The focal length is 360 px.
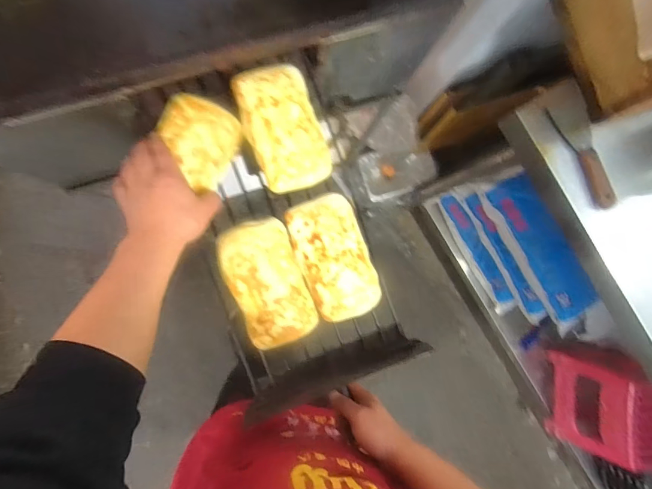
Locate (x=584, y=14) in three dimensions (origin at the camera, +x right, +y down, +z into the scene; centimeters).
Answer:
(41.5, -37.0, 58.4)

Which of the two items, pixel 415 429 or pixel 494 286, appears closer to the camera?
pixel 494 286

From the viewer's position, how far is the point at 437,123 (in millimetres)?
1028

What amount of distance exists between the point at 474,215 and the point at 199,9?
0.870m

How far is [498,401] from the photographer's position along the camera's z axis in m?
1.455

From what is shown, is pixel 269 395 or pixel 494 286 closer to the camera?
pixel 269 395

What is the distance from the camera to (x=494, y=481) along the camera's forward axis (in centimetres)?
143.5

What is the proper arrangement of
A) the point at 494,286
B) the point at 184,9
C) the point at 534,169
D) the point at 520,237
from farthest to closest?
the point at 494,286
the point at 520,237
the point at 534,169
the point at 184,9

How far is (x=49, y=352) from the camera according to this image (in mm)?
312

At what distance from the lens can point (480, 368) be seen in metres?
1.441

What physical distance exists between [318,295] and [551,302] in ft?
2.461

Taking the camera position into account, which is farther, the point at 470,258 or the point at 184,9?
the point at 470,258

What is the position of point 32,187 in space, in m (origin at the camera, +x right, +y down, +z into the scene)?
(-1.068, -0.208, 1.320)

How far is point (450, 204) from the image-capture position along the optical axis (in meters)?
1.132

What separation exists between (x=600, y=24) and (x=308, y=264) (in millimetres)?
584

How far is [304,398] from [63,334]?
0.318m

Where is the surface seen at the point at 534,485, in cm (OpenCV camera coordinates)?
(83.3, 96.3, 145.4)

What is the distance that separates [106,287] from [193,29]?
0.308 meters

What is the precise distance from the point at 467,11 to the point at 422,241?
846 mm

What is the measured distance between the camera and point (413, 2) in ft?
1.565

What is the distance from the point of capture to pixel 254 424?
19.33 inches

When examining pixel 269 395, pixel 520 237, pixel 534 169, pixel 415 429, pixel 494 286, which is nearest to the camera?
pixel 269 395

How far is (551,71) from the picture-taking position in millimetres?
767
